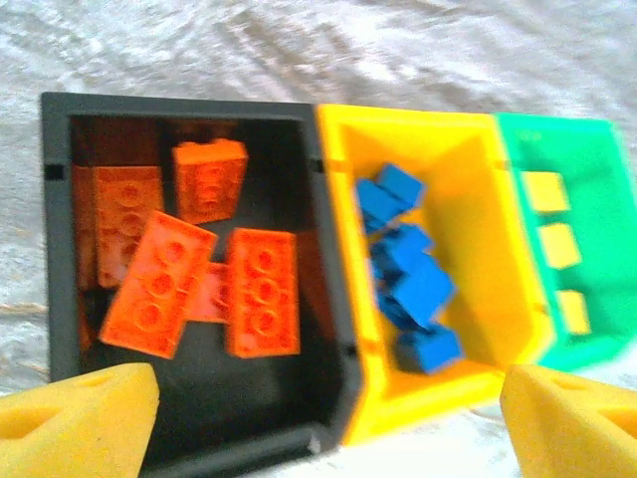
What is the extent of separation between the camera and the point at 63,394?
7.3 centimetres

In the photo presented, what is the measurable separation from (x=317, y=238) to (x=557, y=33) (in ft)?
1.395

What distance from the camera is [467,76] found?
1.184ft

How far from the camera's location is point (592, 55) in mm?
445

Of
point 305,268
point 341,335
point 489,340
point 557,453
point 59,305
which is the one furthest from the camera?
point 489,340

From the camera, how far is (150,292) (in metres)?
0.181

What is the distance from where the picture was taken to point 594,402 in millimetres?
69

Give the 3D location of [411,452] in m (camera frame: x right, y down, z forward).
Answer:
(0.059, 0.143, 0.259)

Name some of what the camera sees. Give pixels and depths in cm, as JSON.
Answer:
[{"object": "green bin", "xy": [597, 199], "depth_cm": 29.8}, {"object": "black bin", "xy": [179, 103], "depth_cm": 17.5}, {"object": "yellow-orange bin", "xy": [478, 249], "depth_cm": 25.5}]

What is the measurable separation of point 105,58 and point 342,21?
185mm

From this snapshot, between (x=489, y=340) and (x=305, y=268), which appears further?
(x=489, y=340)

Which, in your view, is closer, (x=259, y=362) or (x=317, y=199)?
(x=317, y=199)

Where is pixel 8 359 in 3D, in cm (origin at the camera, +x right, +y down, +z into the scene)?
(-15.8, 6.0, 19.4)

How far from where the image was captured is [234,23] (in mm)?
284

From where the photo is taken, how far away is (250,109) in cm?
18.6

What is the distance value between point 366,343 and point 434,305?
0.087 m

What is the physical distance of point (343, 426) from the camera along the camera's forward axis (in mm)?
193

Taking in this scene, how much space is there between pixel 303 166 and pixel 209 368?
0.417 feet
